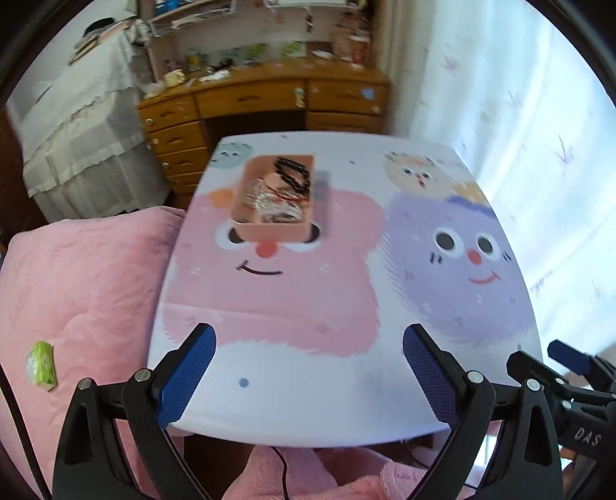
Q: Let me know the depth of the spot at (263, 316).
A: Approx. 12 inches.
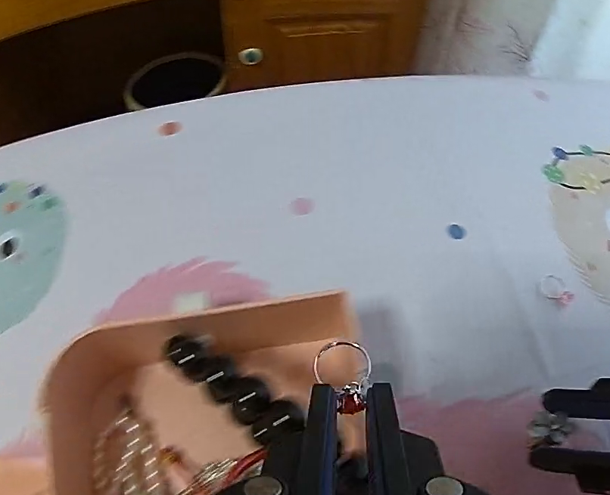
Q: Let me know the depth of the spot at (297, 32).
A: Approx. 28 inches.
